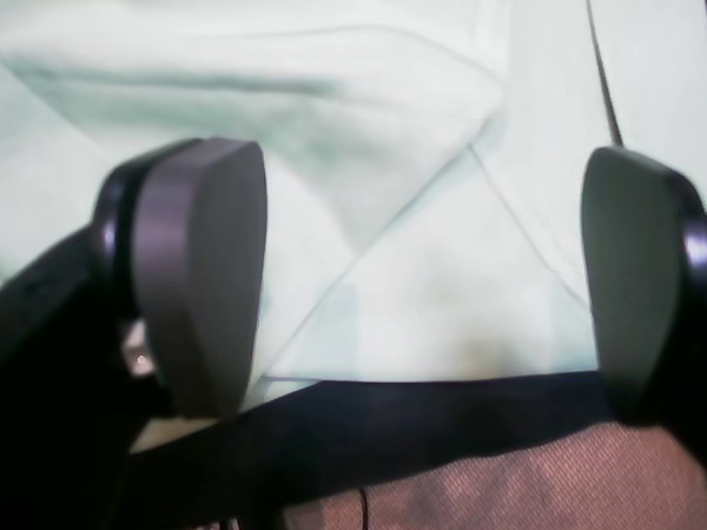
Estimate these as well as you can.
Q1. Tell me the distance from the camera to the point at (609, 474).
A1. 0.873 meters.

Q2. Would you say the point at (368, 148) sits under 0.1 meters away from the camera?
A2. Nope.

Q3. Depth-wise, the point at (195, 299) or the point at (190, 515): which comes first?
A3. The point at (195, 299).

Q4. Let me know the depth of the point at (314, 405).
A4. 0.207 meters.

Q5. What's the distance from my viewpoint to the point at (675, 145)?
A5. 0.202 meters.

